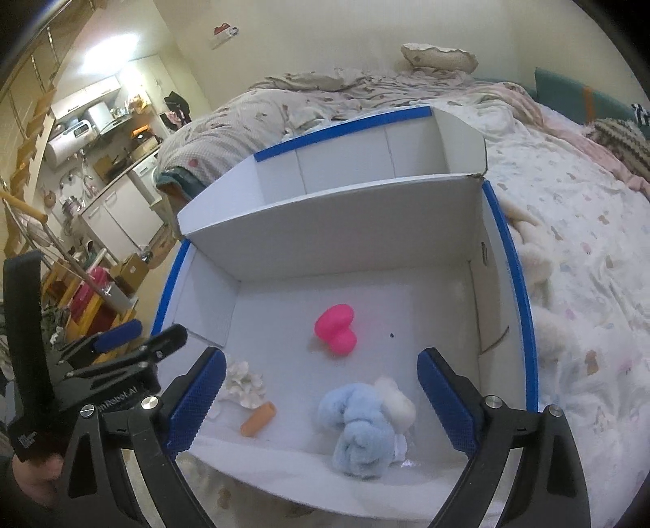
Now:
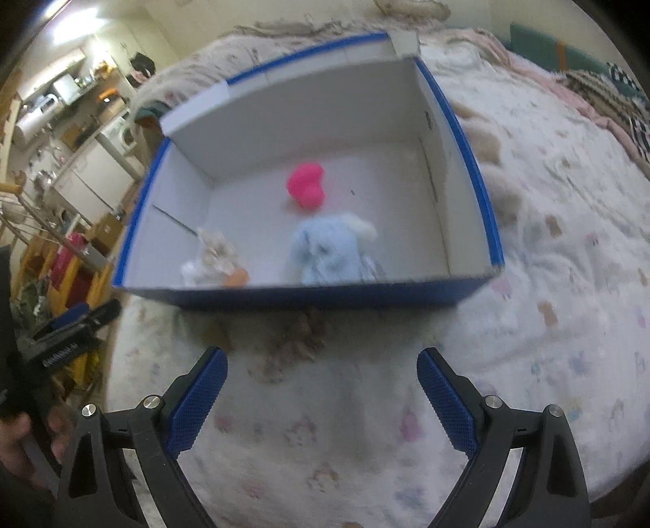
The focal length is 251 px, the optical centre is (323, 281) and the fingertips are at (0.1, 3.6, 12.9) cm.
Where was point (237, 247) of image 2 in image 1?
[263, 379]
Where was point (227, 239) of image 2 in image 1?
[253, 370]
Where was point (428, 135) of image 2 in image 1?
[480, 267]
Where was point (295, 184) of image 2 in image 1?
[327, 330]
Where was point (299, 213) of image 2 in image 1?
[329, 356]
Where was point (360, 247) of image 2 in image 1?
[395, 431]
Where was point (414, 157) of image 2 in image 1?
[461, 288]
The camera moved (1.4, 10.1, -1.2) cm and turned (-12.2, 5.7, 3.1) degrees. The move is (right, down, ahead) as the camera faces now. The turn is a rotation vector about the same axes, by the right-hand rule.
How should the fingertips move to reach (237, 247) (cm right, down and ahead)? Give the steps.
In image 1: (263, 379)
Lens distortion: too large to triangulate
Depth by eye ≈ 30.4 cm
Right of the camera ≈ -11.0 cm
Down from the camera ≈ -4.4 cm
From the fingertips = (right, down, depth) - fingertips = (-11.0, -4.4, 30.4) - (0.1, 3.6, 12.9) = (-11.1, -8.0, 17.5) cm
Between the fingers? no
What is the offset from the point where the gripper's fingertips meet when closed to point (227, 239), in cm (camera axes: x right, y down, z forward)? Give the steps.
In image 1: (253, 370)
Lens distortion: too large to triangulate
Depth by eye ≈ 31.5 cm
Right of the camera ≈ -12.8 cm
Down from the camera ≈ -5.7 cm
From the fingertips = (right, down, depth) - fingertips = (-12.8, -5.7, 31.5) - (0.1, 3.6, 12.9) = (-12.9, -9.3, 18.6) cm
Between the fingers? no
